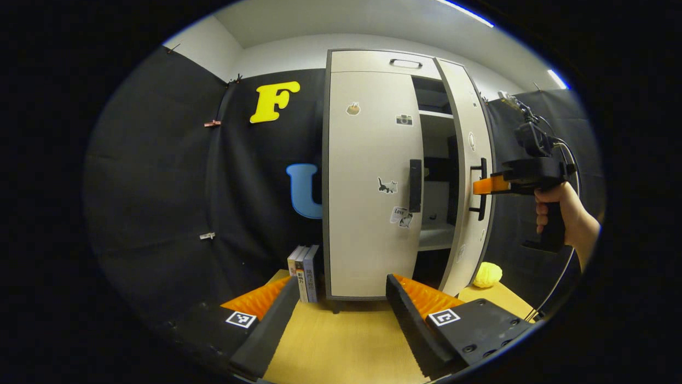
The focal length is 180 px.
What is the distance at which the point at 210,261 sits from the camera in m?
0.712

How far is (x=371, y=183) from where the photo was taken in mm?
446

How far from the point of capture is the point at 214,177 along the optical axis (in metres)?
0.782

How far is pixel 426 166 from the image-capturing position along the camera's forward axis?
2.359 ft

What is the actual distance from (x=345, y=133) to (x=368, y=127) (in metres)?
0.065

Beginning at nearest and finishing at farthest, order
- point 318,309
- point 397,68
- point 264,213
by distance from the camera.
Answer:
point 397,68, point 318,309, point 264,213

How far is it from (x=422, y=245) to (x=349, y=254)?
231mm

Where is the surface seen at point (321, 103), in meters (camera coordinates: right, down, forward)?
(-0.107, -0.543, 0.835)

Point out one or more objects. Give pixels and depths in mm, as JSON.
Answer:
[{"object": "tall beige shoe cabinet", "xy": [368, 177], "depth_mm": 445}]

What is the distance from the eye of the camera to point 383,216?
44.9 centimetres

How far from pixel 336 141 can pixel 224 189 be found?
29.72 inches

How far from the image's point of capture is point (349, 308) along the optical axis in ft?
1.820

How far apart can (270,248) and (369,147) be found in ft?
2.721

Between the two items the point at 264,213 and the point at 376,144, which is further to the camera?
the point at 264,213

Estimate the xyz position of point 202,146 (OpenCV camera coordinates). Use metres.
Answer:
(-0.759, -0.290, 0.713)

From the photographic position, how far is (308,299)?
59.3cm

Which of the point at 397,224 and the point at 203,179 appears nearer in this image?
the point at 397,224

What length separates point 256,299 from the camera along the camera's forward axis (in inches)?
3.59
